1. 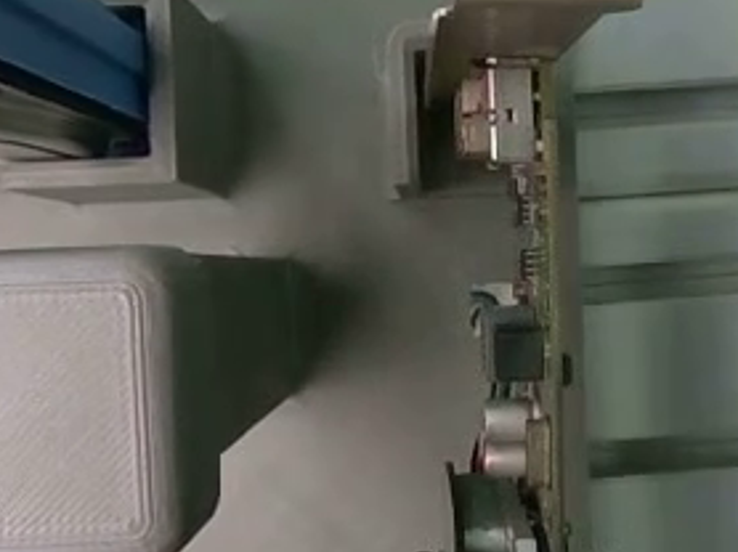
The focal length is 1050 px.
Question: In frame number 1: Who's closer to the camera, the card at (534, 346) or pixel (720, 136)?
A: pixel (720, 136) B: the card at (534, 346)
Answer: B

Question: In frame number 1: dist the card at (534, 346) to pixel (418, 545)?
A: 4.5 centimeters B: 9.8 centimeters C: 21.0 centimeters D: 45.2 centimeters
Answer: B

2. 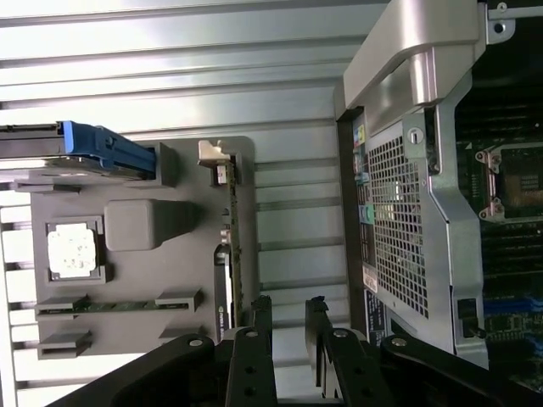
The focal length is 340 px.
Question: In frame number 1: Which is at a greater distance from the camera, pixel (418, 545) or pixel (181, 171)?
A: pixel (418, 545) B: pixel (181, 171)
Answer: A

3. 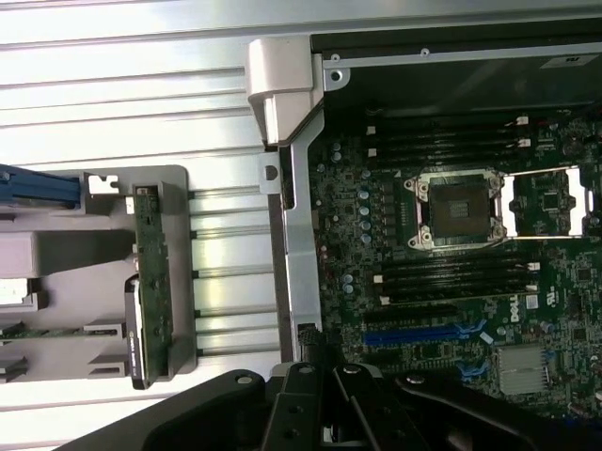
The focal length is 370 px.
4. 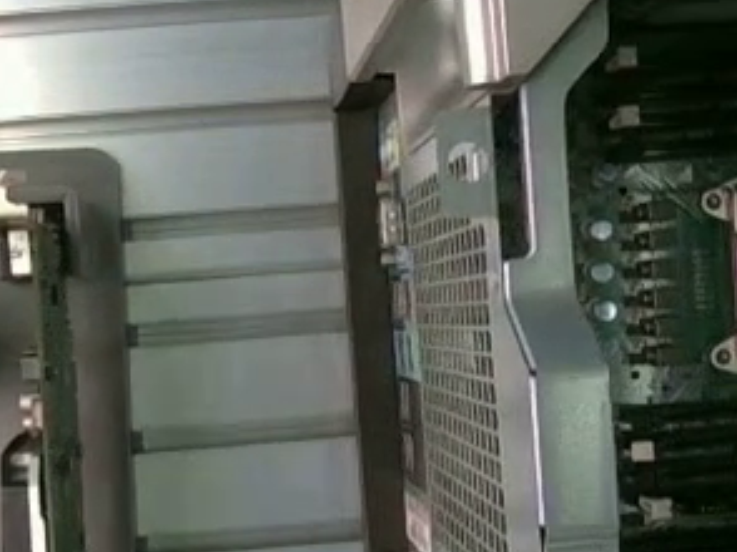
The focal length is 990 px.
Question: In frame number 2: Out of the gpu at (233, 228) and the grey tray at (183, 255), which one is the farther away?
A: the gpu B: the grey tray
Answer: B

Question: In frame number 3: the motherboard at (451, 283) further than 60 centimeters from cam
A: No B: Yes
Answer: A

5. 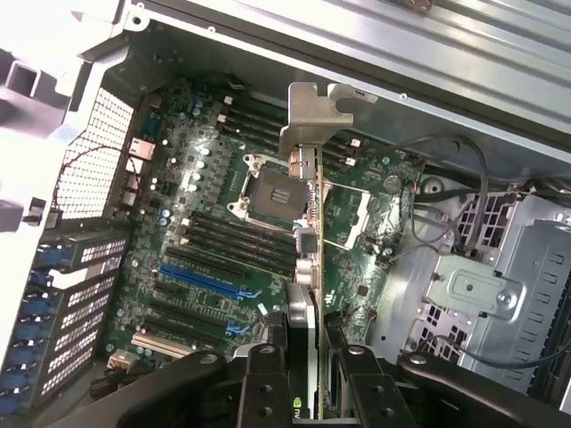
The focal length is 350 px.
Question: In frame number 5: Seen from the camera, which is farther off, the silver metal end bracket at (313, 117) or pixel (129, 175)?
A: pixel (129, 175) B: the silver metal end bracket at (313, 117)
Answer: A

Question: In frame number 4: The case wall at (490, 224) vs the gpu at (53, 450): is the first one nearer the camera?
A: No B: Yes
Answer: B

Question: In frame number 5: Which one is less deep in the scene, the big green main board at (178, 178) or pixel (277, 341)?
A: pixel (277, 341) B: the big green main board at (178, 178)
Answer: A

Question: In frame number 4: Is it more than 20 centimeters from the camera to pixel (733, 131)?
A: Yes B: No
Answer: A

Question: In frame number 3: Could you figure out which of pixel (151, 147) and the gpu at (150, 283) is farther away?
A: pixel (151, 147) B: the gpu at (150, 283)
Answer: A

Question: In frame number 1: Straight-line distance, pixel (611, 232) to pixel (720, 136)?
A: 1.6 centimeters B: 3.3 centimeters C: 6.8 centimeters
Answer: B

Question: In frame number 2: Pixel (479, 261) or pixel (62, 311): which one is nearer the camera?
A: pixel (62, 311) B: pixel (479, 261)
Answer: B

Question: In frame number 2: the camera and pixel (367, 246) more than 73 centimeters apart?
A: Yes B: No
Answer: B

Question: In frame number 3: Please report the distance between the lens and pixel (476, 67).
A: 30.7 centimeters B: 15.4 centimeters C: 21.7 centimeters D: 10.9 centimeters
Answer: C

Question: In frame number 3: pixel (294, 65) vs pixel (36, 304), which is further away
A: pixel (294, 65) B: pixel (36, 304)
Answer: B

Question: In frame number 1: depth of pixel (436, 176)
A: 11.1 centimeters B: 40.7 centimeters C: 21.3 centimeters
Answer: C

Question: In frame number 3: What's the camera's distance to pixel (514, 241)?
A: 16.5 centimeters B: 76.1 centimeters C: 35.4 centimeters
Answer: C

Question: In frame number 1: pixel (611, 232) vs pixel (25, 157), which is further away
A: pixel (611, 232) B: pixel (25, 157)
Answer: A

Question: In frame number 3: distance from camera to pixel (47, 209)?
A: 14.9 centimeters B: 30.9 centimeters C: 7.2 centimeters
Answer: B

